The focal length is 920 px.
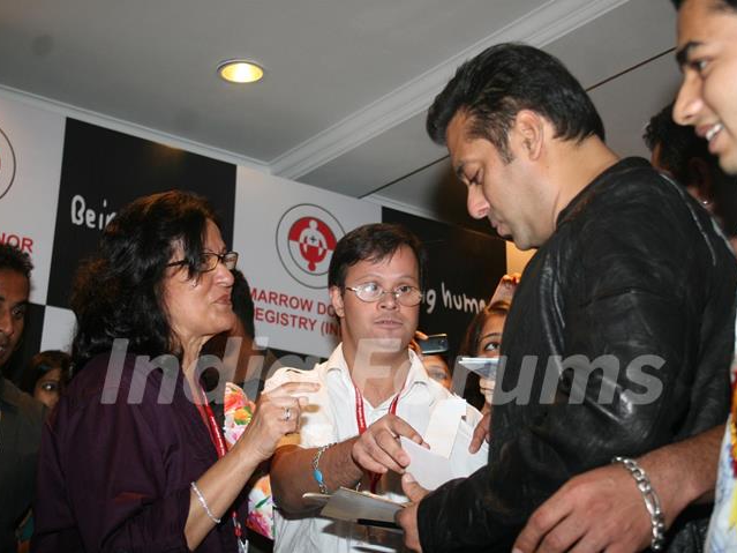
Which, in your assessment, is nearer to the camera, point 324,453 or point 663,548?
point 663,548

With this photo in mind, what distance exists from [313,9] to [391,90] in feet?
2.92

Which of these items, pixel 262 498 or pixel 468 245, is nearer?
pixel 262 498

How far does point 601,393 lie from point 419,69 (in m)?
3.78

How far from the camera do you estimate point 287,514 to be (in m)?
2.89

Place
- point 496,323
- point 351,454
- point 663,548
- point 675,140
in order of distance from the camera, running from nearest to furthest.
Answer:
point 663,548 → point 351,454 → point 675,140 → point 496,323

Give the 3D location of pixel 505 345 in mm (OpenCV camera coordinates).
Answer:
(260, 131, 1732)

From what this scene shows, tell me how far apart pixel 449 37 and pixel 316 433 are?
2.48 metres

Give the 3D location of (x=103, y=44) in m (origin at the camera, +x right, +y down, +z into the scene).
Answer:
(-1.38, -1.20, 4.78)

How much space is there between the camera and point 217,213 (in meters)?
2.88

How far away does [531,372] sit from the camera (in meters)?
1.65

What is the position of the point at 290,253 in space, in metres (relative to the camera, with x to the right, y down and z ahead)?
(-0.48, -0.14, 5.62)

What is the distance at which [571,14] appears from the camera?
436 centimetres

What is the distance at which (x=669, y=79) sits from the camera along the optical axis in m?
4.94

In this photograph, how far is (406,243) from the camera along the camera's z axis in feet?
10.9

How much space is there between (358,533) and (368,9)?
2.63 m

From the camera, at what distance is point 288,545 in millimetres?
2950

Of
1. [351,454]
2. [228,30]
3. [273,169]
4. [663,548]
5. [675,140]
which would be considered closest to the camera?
[663,548]

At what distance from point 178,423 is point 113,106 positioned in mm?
3454

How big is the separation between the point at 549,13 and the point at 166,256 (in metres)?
2.60

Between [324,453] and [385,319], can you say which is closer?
[324,453]

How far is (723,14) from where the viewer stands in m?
1.43

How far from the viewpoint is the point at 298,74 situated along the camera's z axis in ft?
16.5
